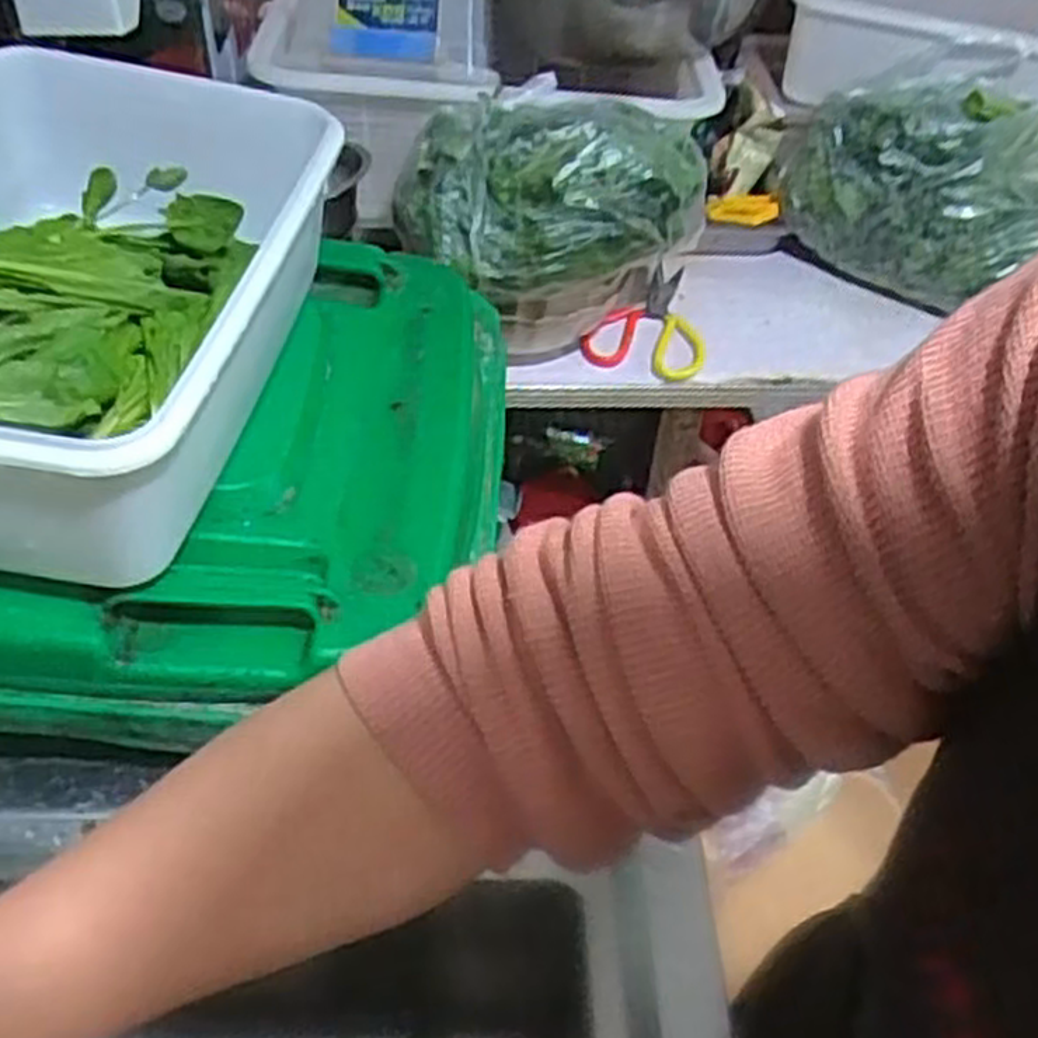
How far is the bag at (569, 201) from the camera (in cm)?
98.6
